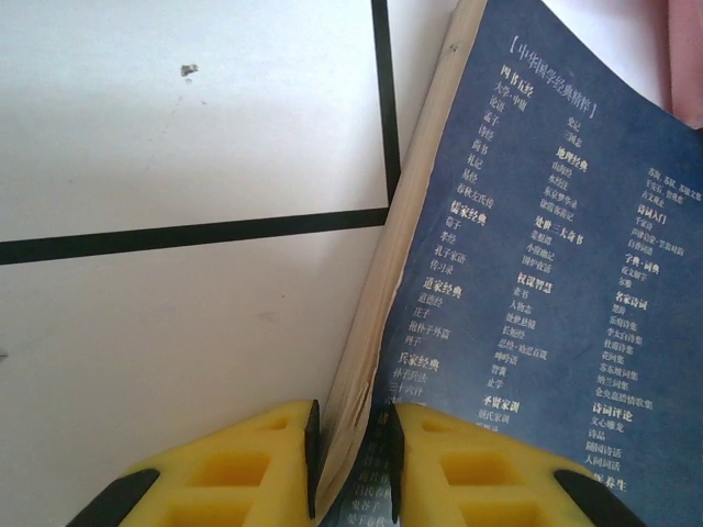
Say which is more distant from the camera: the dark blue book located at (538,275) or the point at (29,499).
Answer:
The dark blue book located at (538,275), it's more distant.
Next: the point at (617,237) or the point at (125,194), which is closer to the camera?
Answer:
The point at (125,194).
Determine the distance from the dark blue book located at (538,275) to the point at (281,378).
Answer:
Just about 6.4 cm.
